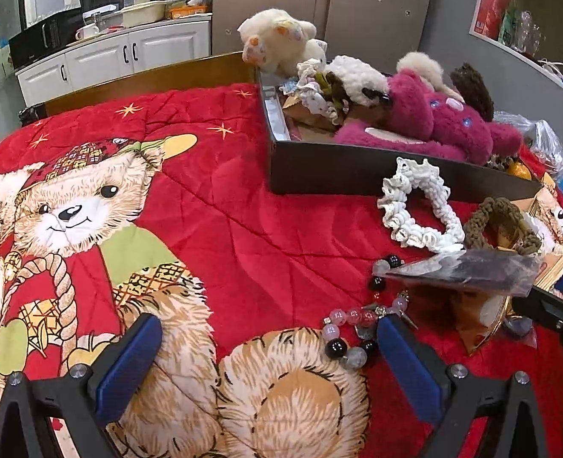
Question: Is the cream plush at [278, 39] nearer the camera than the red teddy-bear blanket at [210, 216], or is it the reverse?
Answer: the red teddy-bear blanket

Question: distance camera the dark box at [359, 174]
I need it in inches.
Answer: 6.2 inches

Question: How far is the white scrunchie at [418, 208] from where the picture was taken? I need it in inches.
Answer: 6.6 inches

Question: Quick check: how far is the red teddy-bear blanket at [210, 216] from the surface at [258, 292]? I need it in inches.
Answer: 2.2 inches

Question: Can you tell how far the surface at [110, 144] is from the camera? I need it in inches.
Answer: 7.4 inches

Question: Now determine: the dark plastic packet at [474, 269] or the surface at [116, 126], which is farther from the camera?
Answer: the surface at [116, 126]

